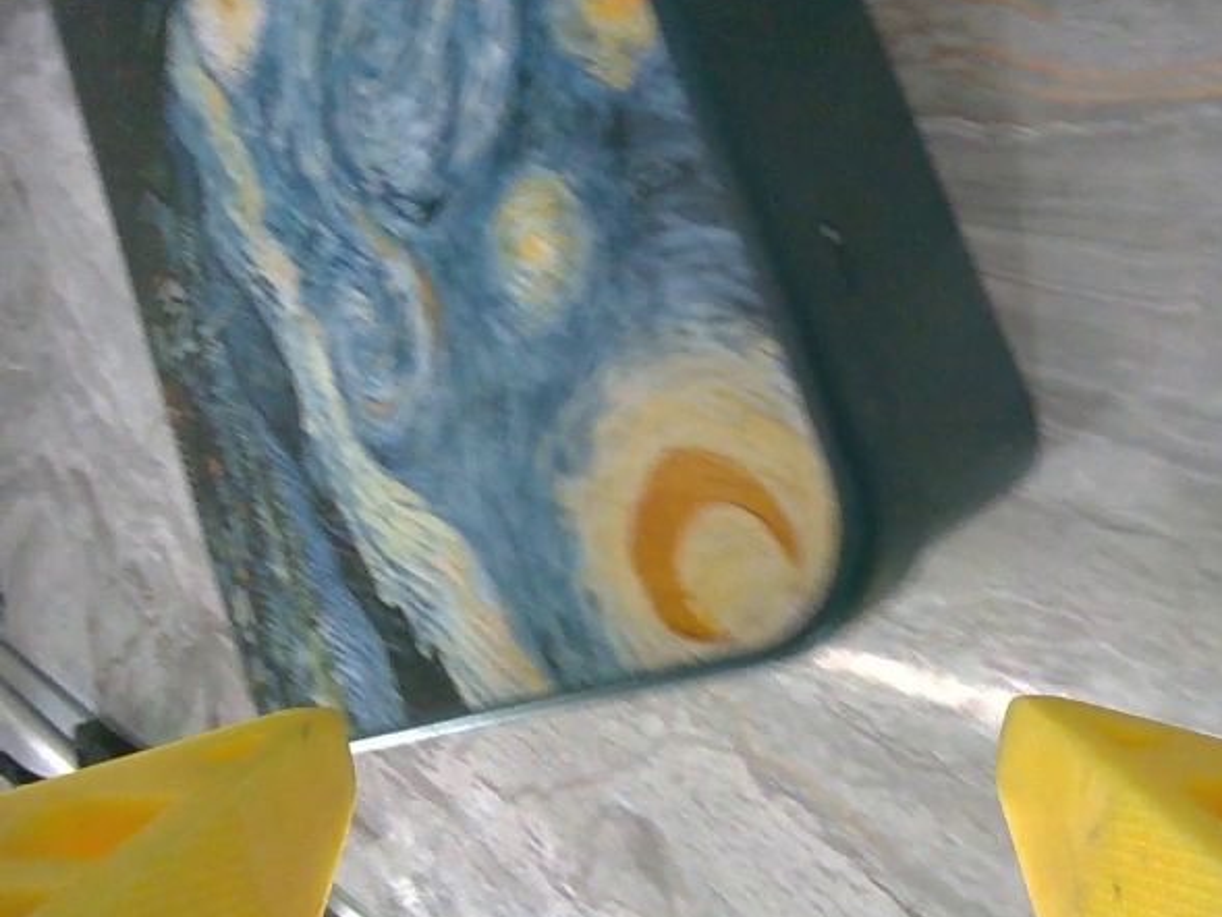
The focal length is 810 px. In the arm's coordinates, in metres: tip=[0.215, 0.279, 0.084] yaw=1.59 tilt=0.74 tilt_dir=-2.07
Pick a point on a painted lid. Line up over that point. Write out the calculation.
Painted lid: at (478, 293)
Going straight down, the gripper lands at: (909, 599)
Gap right in the image ~ -0.024 m
Gap up in the image ~ 0.052 m
Image right, in the arm's axes = (cos(yaw), sin(yaw)) = (cos(1.59), sin(1.59)) = (-0.019, 1.000)
Image up, in the arm's axes = (-sin(yaw), cos(yaw)) = (-1.000, -0.019)
Move = gap right * image right + gap up * image up = -0.024 * (-0.019, 1.000) + 0.052 * (-1.000, -0.019) = (-0.052, -0.025) m
New position = tip + move = (0.215, 0.279) + (-0.052, -0.025) = (0.163, 0.254) m
Distance to move = sqrt((-0.052)**2 + (-0.025)**2) = 0.058 m
Already lined up (within 0.02 m)? 0.058 >= 0.02, so no
